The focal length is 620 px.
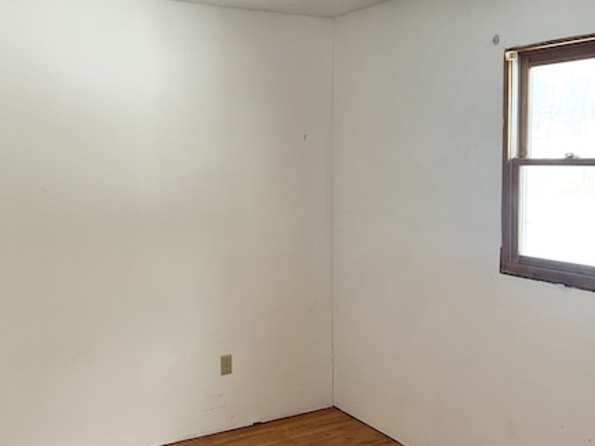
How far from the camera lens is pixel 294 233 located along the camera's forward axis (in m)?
3.67

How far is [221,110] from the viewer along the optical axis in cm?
337

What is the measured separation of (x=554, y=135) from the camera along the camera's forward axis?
2559 millimetres

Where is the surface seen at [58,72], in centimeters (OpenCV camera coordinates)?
(-114, -72, 293)

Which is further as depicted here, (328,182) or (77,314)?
(328,182)

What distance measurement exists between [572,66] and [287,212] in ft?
5.64

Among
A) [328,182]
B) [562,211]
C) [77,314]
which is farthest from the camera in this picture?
[328,182]

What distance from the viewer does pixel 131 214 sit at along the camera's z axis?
10.4ft

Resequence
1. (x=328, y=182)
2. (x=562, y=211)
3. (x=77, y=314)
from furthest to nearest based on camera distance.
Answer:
(x=328, y=182) > (x=77, y=314) > (x=562, y=211)

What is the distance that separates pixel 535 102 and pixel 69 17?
7.11 feet

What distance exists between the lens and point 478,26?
9.12 feet

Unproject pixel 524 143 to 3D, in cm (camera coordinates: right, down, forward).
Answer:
(96, -34, 267)

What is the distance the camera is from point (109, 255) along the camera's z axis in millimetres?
3119

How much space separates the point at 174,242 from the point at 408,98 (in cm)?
143

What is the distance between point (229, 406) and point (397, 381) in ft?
3.10

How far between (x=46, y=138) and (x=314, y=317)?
183 centimetres

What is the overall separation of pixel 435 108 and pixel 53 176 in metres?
1.87

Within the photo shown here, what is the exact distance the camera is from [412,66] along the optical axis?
123 inches

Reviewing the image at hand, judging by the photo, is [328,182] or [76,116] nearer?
[76,116]

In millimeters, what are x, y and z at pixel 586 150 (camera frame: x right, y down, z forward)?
(1108, -279, 2427)

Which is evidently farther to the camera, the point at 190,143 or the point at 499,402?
the point at 190,143

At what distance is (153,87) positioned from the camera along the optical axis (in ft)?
10.4

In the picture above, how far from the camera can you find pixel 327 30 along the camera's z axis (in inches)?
145
